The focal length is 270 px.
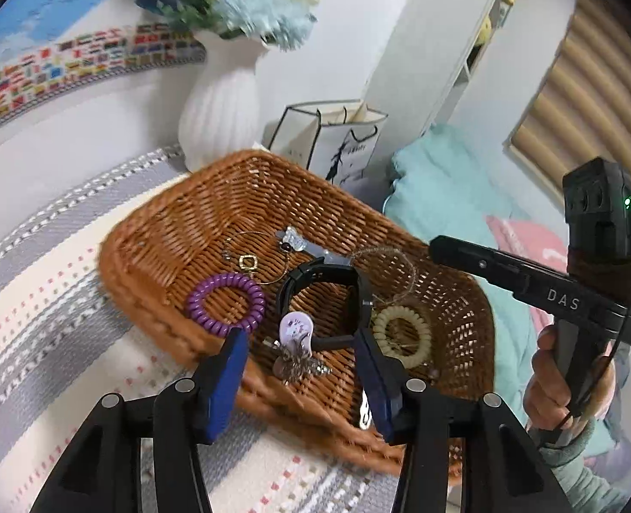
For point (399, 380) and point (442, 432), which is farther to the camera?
point (399, 380)

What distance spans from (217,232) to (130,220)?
0.091 meters

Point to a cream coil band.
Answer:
(402, 330)

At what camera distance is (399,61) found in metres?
0.569

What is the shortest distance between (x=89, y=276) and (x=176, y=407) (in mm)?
190

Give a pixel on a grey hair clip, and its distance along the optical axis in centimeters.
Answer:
(304,245), 23.9 centimeters

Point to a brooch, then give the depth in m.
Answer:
(295, 339), 0.156 m

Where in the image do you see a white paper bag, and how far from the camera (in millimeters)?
(331, 141), 466 millimeters

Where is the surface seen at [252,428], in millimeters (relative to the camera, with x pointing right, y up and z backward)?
(-42, -117, -150)

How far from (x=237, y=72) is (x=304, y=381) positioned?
0.279 metres

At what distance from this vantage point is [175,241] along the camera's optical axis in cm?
18.5

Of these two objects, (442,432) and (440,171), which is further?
(440,171)

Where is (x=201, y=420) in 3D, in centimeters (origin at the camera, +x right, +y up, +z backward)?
(-3.3, -4.7, -6.1)

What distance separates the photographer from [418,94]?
0.604 metres

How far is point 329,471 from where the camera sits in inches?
5.65

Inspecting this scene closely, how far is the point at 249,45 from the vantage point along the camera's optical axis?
6.92 inches

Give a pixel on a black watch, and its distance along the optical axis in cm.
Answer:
[324, 296], 21.8 cm

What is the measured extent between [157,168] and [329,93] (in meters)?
0.443

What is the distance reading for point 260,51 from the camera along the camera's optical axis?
0.624ft

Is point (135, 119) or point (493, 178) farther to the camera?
point (493, 178)

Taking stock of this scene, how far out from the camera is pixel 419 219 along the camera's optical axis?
34.0 cm

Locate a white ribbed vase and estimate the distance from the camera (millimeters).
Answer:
(219,115), 226 millimeters

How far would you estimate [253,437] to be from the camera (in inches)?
5.77
